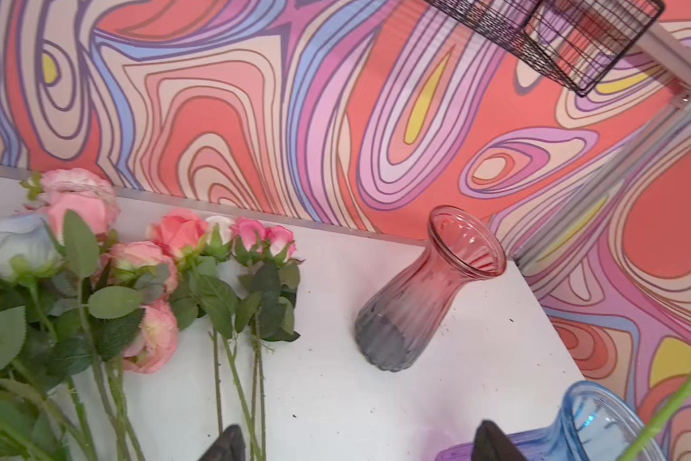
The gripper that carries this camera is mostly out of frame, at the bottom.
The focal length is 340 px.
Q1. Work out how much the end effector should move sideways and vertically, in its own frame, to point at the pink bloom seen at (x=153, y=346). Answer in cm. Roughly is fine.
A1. Move the gripper 20cm left and 14cm down.

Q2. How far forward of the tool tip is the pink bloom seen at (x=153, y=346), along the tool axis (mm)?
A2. Still 203mm.

